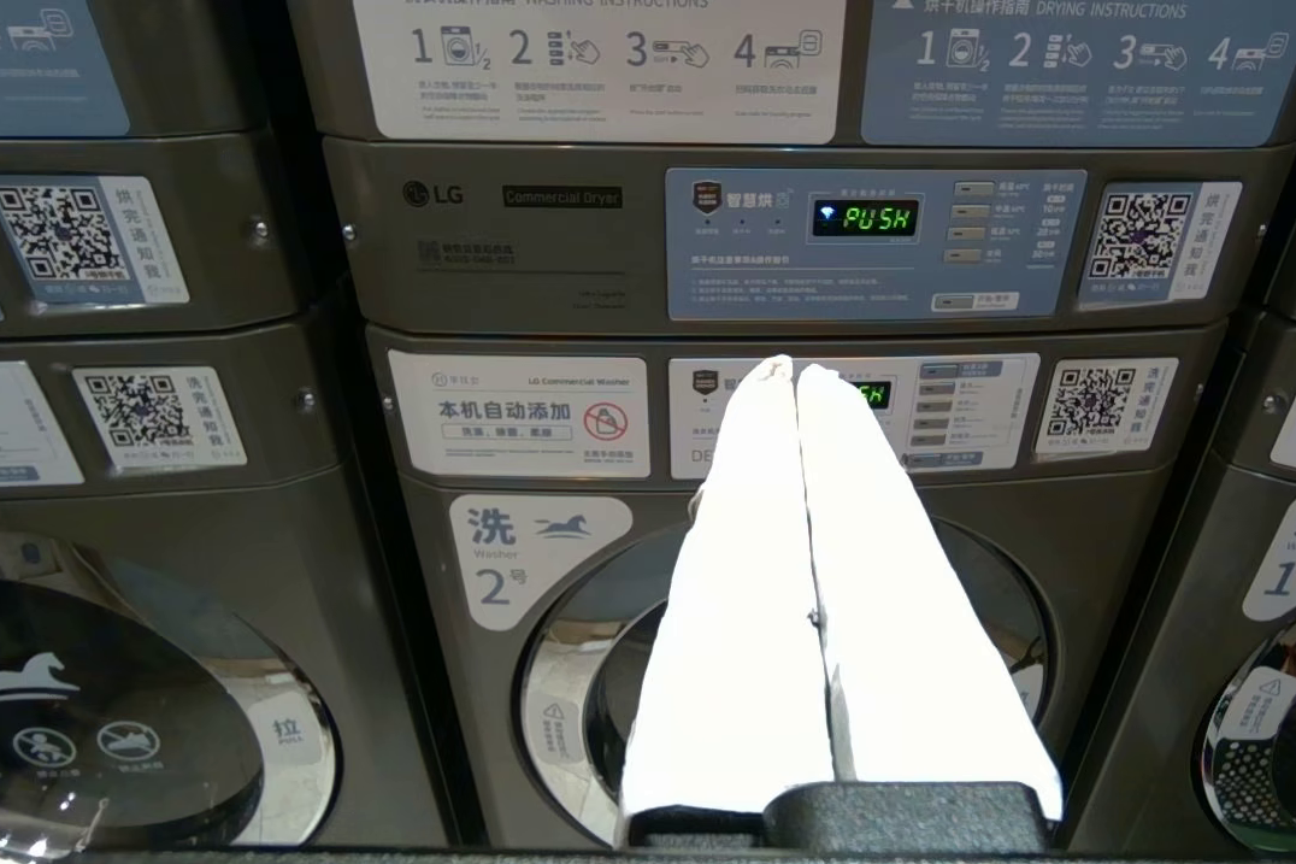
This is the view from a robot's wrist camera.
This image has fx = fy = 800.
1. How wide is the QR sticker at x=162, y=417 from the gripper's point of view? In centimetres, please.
9.9cm.
